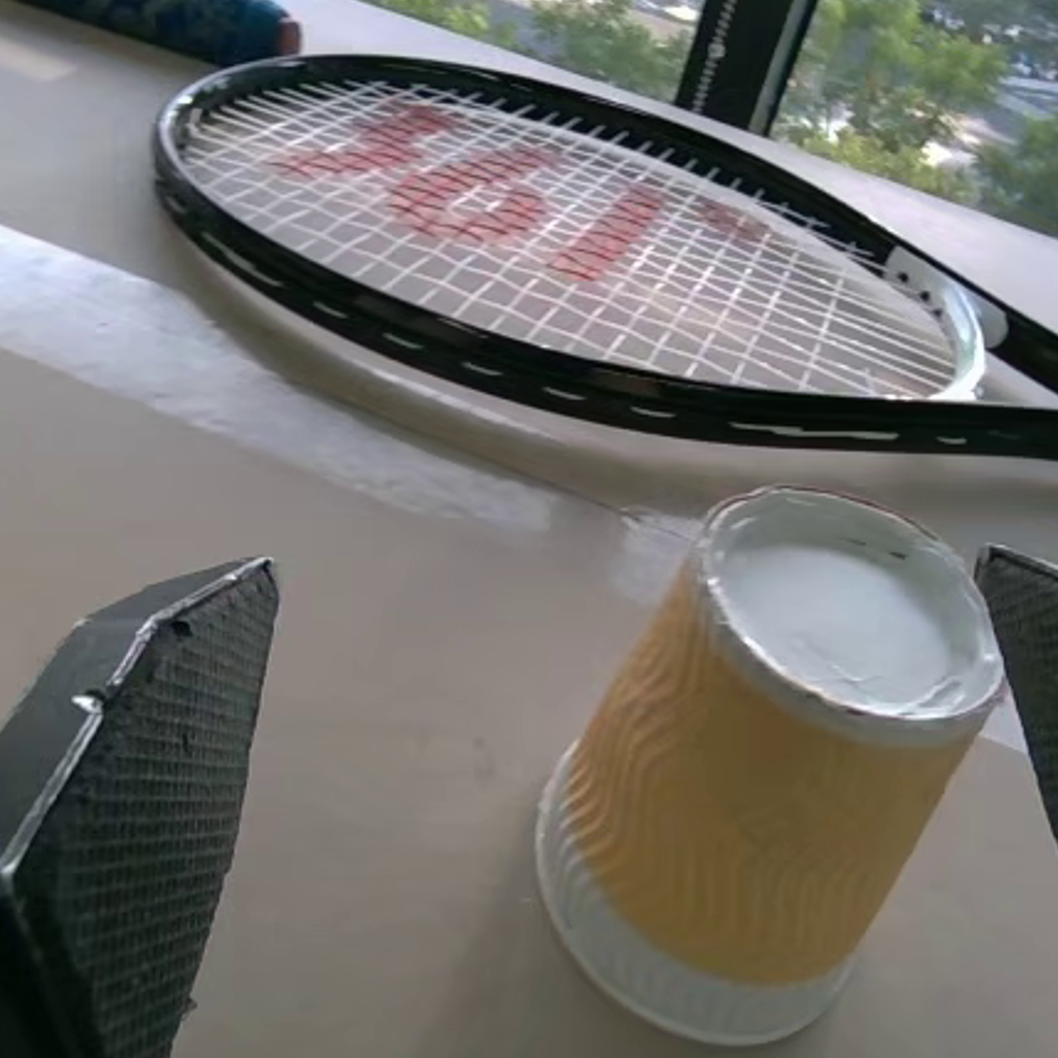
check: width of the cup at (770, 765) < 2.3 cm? no
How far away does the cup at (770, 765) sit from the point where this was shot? It's 11.8 cm away.
